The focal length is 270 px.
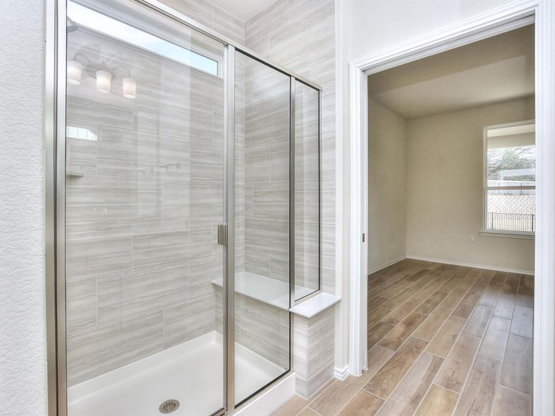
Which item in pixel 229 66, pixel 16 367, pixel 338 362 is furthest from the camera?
pixel 338 362

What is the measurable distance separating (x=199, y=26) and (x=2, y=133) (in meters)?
1.06

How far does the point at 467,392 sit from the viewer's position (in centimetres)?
176

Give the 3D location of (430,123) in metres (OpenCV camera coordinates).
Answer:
(2.94, -1.62, 5.24)

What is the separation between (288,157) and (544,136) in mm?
1299

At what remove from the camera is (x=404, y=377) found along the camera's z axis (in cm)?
191

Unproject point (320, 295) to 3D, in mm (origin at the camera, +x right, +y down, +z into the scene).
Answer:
(307, 625, 1929)

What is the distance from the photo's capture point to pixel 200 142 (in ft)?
6.08

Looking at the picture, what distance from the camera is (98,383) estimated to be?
148cm

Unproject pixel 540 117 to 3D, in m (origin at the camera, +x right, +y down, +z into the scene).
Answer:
(1.22, -0.42, 1.27)

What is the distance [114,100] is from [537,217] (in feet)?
7.81

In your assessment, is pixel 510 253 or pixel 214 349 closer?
pixel 214 349

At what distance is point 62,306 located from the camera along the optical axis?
0.95m

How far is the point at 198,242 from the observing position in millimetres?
1881

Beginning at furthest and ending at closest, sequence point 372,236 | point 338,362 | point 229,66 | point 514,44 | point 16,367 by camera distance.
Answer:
point 372,236 > point 514,44 > point 338,362 > point 229,66 > point 16,367

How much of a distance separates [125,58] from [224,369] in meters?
1.95

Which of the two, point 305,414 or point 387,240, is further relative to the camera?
point 387,240

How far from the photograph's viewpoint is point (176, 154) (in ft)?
6.17

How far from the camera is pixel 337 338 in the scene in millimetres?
1906

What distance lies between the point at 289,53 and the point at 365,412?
2540mm

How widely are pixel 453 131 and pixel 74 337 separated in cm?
596

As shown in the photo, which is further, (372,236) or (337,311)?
(372,236)

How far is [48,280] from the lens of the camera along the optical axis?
90 cm
